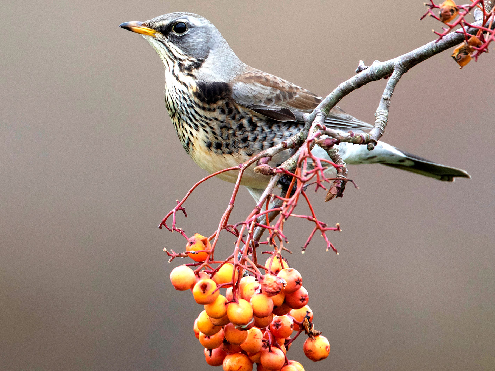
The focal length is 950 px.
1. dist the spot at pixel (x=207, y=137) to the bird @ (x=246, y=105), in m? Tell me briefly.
approx 0.031m
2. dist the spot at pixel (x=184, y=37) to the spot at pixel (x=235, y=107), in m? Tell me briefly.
approx 0.058m
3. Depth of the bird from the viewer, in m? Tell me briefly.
Roughly 0.591m from the viewpoint.
